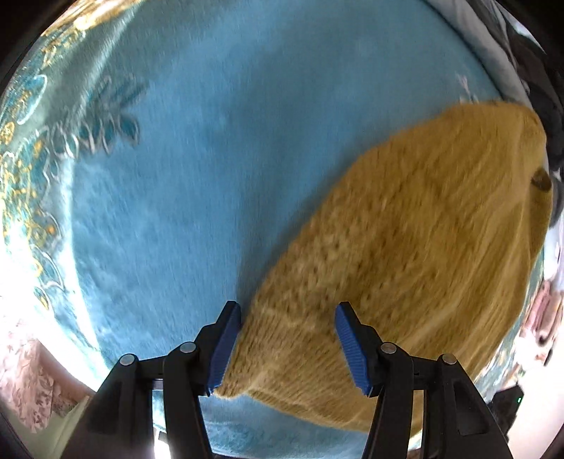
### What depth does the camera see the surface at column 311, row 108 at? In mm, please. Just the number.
106

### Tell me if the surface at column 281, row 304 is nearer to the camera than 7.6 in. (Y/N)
Y.

